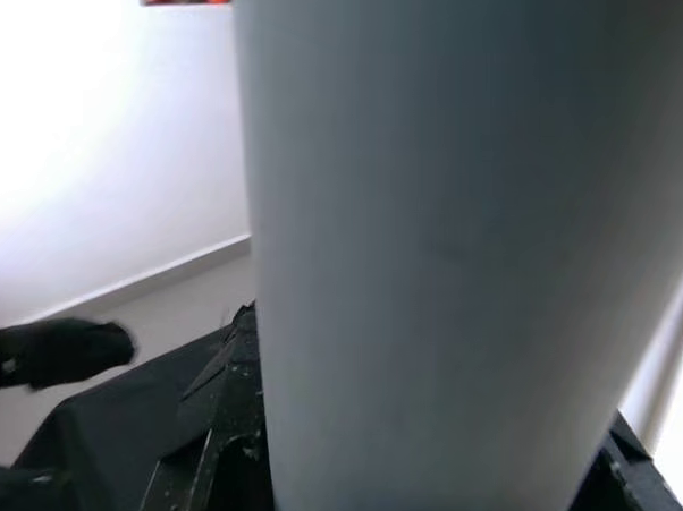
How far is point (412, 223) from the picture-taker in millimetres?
48

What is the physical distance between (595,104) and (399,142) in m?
0.019

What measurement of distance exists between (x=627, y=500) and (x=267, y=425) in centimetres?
4.9

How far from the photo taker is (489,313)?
0.050 meters

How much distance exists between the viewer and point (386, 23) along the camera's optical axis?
4.2cm

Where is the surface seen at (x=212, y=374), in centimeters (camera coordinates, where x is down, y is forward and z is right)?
(1.8, 7.1, -2.0)

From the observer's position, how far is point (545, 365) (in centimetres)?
5.3

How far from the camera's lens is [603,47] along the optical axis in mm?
42

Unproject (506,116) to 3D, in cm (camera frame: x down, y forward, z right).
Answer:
(-1.3, 4.3, 1.6)

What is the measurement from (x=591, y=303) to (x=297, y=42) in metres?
0.042

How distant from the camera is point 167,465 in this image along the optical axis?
0.197 feet

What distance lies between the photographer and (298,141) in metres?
0.049

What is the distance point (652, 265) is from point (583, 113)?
0.77 inches

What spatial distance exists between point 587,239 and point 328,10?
0.034 metres

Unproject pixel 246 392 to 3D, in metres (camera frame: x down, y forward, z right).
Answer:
(0.020, 0.067, -0.014)

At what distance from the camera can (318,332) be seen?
0.190 ft

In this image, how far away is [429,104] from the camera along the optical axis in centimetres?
4.4

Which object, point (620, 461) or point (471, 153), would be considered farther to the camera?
point (620, 461)

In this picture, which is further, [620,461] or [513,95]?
[620,461]
